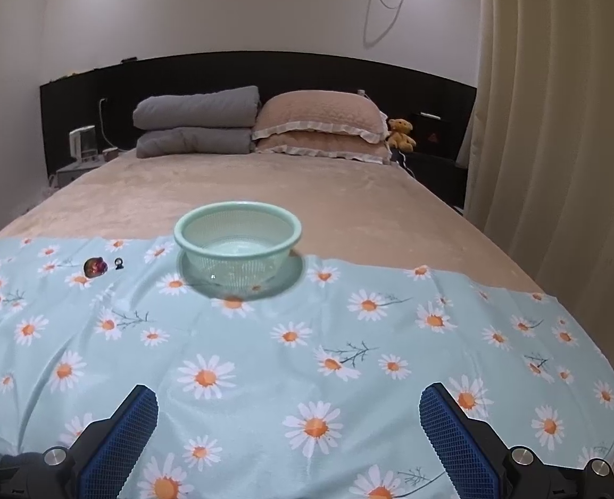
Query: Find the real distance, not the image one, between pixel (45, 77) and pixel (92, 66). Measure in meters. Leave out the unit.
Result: 0.461
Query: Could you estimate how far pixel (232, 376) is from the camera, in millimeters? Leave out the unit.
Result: 334
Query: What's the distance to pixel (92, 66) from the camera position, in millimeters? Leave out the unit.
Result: 1634
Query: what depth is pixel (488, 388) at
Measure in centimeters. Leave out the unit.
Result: 32.6
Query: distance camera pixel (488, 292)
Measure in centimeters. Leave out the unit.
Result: 56.3
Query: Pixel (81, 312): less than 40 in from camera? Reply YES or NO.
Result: YES
